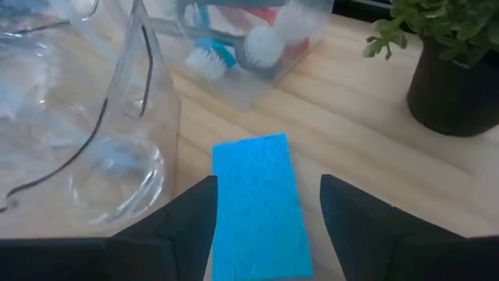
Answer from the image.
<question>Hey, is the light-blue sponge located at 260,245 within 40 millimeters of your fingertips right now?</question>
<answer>no</answer>
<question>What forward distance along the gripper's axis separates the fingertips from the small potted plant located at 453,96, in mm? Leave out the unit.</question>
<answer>75</answer>
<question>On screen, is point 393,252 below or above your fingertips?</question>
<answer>below</answer>
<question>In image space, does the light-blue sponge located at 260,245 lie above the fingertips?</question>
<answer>no</answer>
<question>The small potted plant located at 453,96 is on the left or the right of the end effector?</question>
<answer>right</answer>
